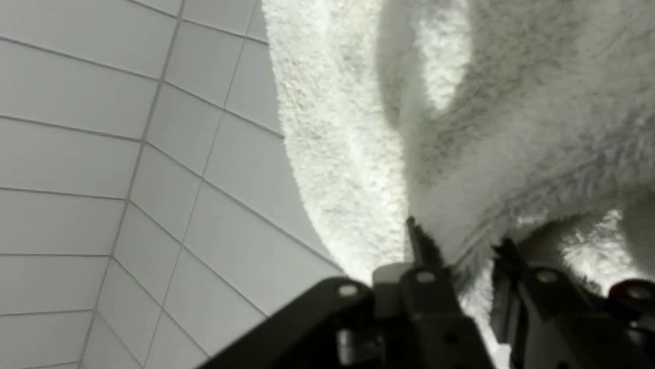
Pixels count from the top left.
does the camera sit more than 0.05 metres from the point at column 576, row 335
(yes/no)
yes

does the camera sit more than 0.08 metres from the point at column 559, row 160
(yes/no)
yes

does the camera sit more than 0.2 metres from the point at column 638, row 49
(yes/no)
no

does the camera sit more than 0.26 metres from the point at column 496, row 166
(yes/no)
no

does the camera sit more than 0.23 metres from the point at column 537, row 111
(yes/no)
no

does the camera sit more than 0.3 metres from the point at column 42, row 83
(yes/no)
yes

